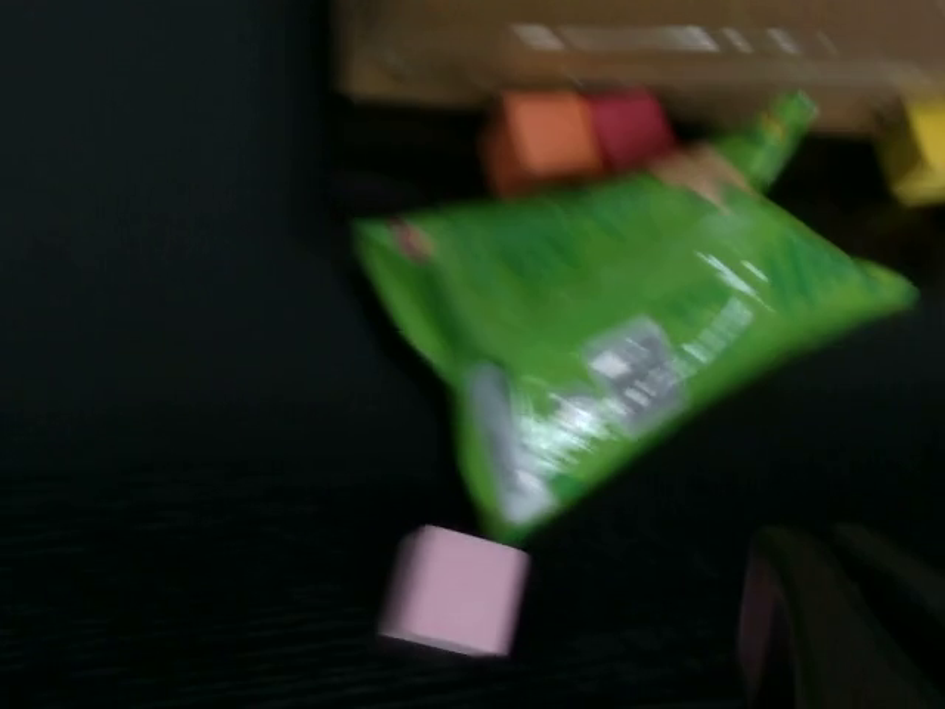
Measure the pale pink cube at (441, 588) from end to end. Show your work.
Real size ≈ 4.7 cm
Edge pixels: (394, 577), (517, 607)
Size in the image = sqrt((517 - 394)^2 + (607 - 577)^2) = 127 px
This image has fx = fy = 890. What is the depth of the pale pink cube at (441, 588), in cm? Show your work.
Distance = focal length * real size / size in the image = 890 * 4.7 / 127 = 32.9 cm
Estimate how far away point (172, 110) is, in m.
0.367
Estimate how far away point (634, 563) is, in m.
0.370
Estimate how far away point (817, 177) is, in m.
0.478
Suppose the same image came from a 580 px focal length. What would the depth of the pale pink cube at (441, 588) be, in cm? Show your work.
Distance = focal length * real size / size in the image = 580 * 4.7 / 127 = 21.5 cm
